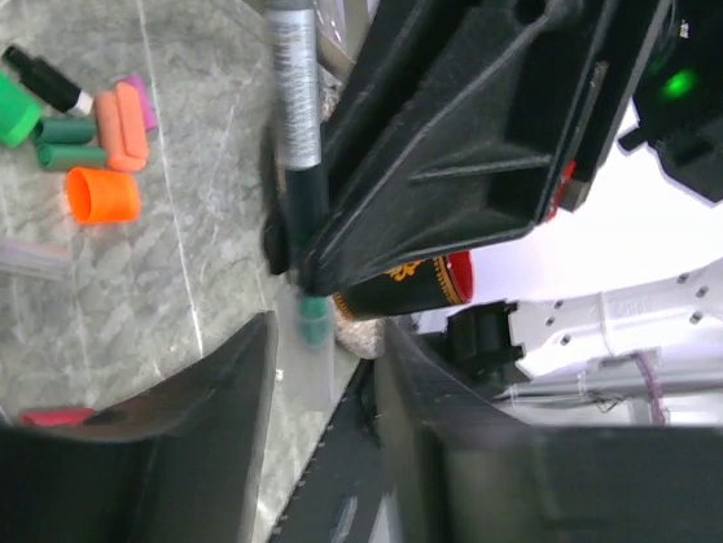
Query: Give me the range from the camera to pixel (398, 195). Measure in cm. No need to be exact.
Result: 12 cm
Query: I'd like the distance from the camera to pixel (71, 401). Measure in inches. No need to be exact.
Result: 9 in
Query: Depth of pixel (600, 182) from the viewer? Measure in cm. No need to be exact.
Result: 70 cm
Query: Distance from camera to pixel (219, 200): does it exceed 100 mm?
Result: yes
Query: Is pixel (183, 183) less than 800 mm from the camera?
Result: yes
